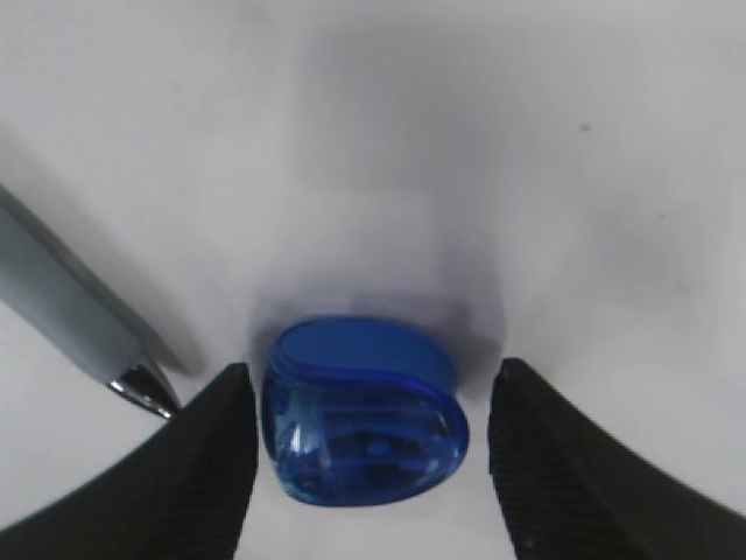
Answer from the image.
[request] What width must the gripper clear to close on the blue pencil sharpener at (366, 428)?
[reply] Around 3.6 centimeters
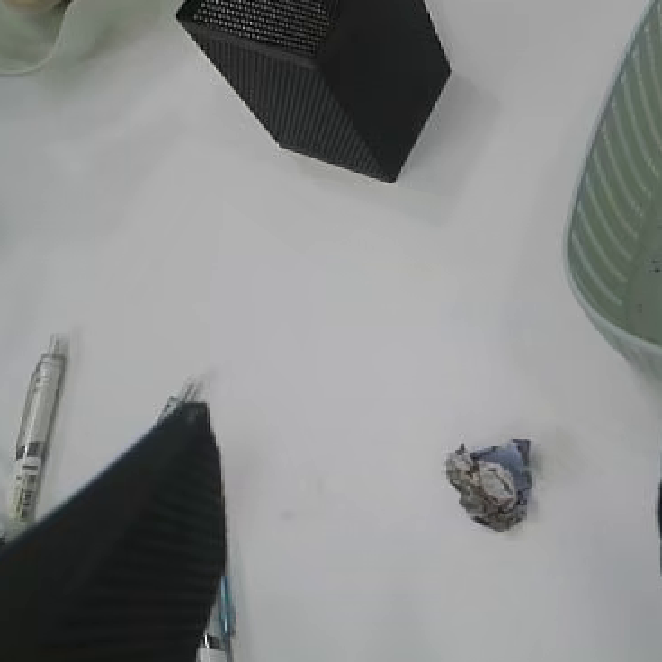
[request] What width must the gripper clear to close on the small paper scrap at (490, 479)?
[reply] Around 3.1 centimeters
